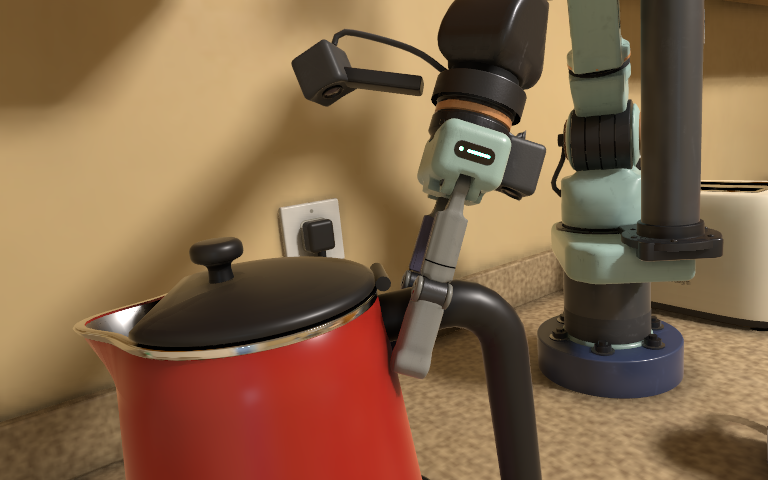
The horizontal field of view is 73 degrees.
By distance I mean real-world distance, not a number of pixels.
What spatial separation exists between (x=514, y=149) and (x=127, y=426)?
0.692ft

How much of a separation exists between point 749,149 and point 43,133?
161.1 centimetres

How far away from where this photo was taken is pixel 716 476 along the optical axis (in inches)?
17.77

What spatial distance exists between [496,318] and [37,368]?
498 millimetres

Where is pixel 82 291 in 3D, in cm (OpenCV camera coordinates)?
(-31.4, 5.4, 54.2)

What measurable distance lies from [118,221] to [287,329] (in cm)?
43.8

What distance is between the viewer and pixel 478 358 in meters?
0.727

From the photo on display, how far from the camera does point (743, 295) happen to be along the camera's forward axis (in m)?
0.722

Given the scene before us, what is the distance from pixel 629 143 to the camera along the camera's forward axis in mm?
566

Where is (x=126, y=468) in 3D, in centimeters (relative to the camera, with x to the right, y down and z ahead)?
(-11.2, 9.9, 22.6)

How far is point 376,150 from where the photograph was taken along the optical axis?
73.0 centimetres

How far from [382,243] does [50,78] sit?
0.437 meters

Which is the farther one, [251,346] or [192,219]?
[192,219]

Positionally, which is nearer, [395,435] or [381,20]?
[395,435]

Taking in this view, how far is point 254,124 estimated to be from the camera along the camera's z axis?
0.627 metres

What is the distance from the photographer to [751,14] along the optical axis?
1335 millimetres

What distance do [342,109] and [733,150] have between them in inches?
46.33

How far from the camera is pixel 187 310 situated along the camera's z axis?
20.8 cm

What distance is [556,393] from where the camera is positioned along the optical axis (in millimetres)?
614

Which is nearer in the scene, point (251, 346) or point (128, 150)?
point (251, 346)

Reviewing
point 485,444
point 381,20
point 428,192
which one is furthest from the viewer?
point 381,20

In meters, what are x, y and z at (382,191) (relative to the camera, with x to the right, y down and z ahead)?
(-0.002, -0.069, 0.743)

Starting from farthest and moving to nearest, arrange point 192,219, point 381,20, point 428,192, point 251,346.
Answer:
point 381,20
point 192,219
point 428,192
point 251,346
